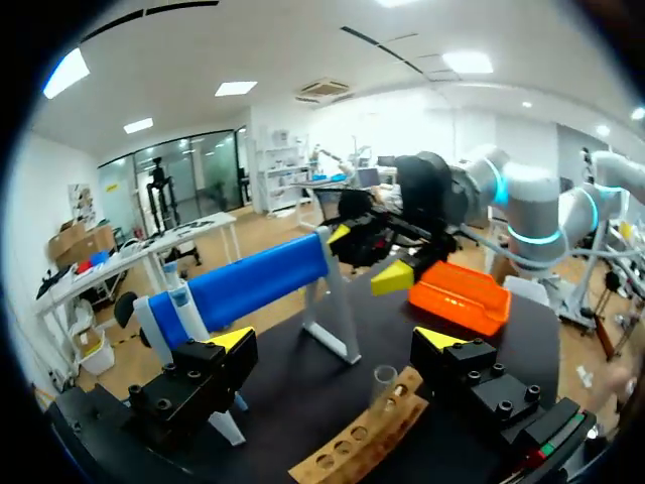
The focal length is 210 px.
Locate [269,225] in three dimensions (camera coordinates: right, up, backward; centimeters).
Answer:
(-116.0, 49.8, -380.3)

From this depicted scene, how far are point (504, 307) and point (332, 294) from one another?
0.456 metres

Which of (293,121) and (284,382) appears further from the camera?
(293,121)

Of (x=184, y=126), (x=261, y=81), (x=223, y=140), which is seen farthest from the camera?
(x=223, y=140)

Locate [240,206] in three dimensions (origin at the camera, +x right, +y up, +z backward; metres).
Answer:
(-2.573, 1.290, -5.485)

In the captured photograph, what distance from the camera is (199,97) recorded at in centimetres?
236.2

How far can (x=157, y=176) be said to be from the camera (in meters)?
1.949

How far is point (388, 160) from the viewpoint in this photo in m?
5.338

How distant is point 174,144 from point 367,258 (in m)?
5.462

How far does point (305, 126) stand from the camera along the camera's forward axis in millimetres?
4628

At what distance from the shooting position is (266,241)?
3114mm

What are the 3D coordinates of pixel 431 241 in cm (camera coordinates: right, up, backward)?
(10.6, 1.2, -21.3)

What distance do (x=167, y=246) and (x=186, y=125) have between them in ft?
14.690

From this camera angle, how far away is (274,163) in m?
4.307

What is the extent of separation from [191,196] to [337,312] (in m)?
5.707

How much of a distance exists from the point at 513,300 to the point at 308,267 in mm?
643

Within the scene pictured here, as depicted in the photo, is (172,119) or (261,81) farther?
(172,119)

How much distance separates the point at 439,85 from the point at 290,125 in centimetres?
340.3

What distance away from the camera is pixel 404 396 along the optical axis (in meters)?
0.246

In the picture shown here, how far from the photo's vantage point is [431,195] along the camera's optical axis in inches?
8.66

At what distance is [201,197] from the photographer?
468.3cm

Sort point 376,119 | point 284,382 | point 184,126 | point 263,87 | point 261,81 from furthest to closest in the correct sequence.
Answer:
point 376,119, point 184,126, point 263,87, point 261,81, point 284,382

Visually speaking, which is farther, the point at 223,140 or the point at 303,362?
the point at 223,140
